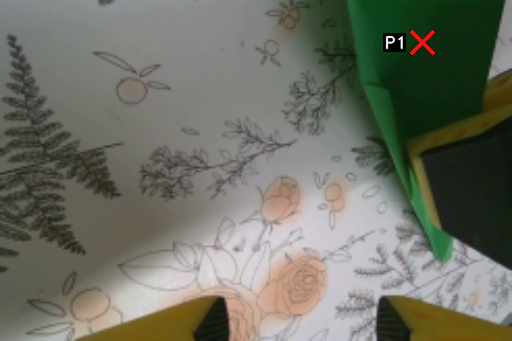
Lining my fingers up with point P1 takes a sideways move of 4.7 cm to the right.
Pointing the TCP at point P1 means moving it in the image up.
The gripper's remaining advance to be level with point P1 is 8.1 cm.
